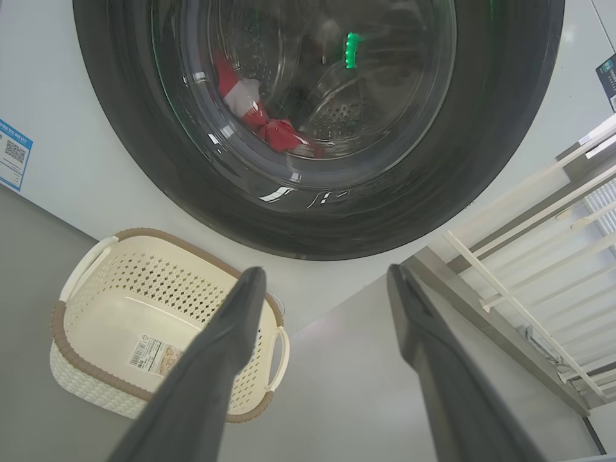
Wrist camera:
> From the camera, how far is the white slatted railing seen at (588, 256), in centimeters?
about 145.4 cm
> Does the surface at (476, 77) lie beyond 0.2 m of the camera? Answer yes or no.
yes
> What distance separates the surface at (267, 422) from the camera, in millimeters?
about 555 mm
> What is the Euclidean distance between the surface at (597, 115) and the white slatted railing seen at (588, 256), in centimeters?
about 156.8 cm
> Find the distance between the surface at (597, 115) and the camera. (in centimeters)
about 33.5 cm
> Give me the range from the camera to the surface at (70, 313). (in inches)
about 15.2 in
